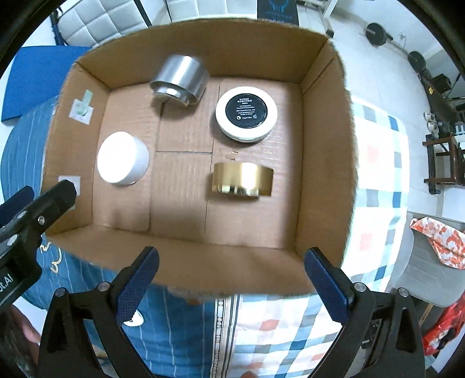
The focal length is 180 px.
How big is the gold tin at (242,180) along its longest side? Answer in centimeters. Around 6.2 cm.
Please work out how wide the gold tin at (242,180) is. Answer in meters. Around 0.033 m.
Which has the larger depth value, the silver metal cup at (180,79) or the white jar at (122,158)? The white jar.
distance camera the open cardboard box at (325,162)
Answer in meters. Around 0.163 m.
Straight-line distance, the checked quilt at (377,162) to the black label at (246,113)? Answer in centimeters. Around 22.9 cm.
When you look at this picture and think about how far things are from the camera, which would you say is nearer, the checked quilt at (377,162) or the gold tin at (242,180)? The gold tin.
